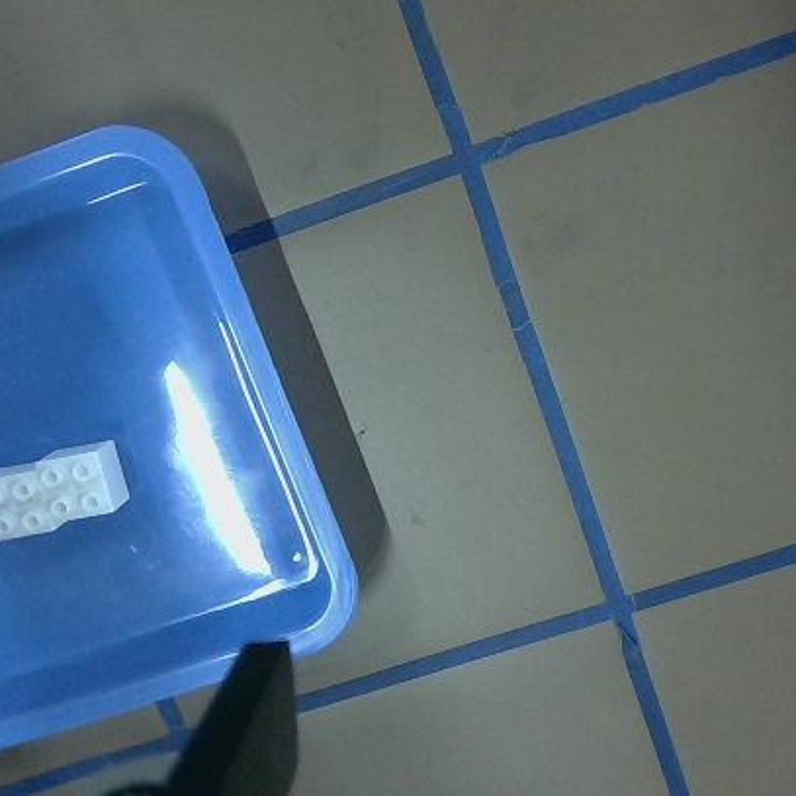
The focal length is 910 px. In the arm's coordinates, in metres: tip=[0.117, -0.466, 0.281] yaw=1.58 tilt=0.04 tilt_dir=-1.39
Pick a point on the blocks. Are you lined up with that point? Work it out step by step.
Blocks: at (55, 493)
Spot straight below the gripper: (546, 374)
Gap right in the image ≈ -0.241 m
Gap up in the image ≈ -0.051 m
Image right, in the arm's axes = (cos(yaw), sin(yaw)) = (cos(1.58), sin(1.58)) = (-0.009, 1.000)
Image up, in the arm's axes = (-sin(yaw), cos(yaw)) = (-1.000, -0.009)
Move = gap right × image right + gap up × image up = -0.241 × (-0.009, 1.000) + (-0.051) × (-1.000, -0.009) = (0.053, -0.241) m
Target = tip + move = (0.117, -0.466) + (0.053, -0.241) = (0.170, -0.707) m
Distance to move = √(0.053² + (-0.241)²) = 0.247 m
Lined up (within 0.02 m)? 0.247 ≥ 0.02, so no
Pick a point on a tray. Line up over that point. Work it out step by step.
Tray: at (63, 349)
Spot straight below the gripper: (546, 374)
Gap right in the image ≈ -0.240 m
Gap up in the image ≈ 0.019 m
Image right, in the arm's axes = (cos(yaw), sin(yaw)) = (cos(1.58), sin(1.58)) = (-0.009, 1.000)
Image up, in the arm's axes = (-sin(yaw), cos(yaw)) = (-1.000, -0.009)
Move = gap right × image right + gap up × image up = -0.240 × (-0.009, 1.000) + 0.019 × (-1.000, -0.009) = (-0.017, -0.240) m
Target = tip + move = (0.117, -0.466) + (-0.017, -0.240) = (0.100, -0.706) m
Distance to move = √((-0.017)² + (-0.240)²) = 0.241 m
Lined up to begin with (within 0.02 m)? 0.241 ≥ 0.02, so no
